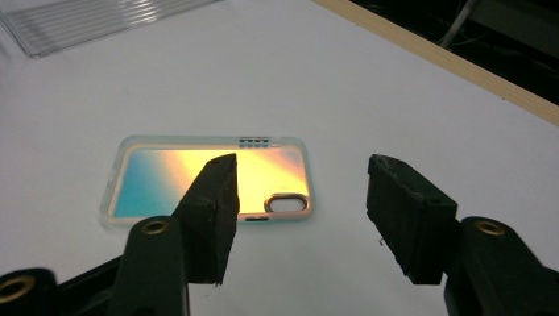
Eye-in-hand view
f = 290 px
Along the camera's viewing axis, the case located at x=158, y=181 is 21.3cm out.
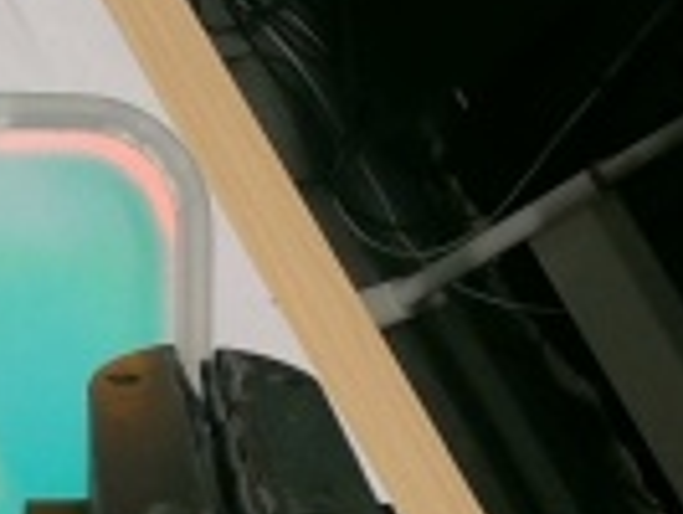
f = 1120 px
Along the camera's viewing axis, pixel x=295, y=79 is 199.4cm out.
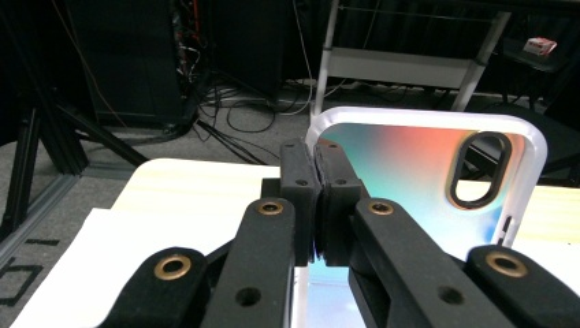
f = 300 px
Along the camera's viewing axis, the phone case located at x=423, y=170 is 14.8cm out.
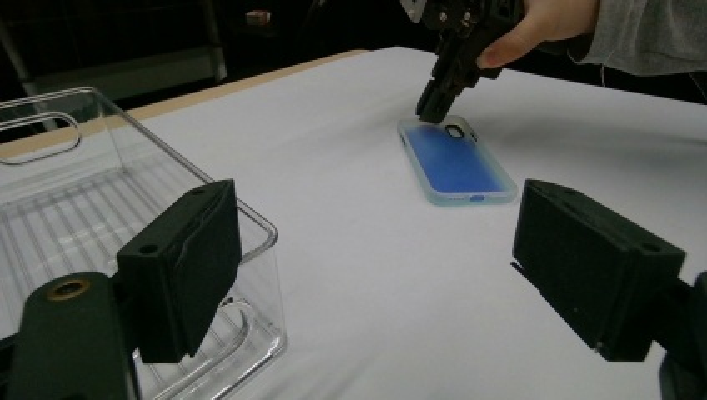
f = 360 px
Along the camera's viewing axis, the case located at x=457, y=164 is 33.1cm out.
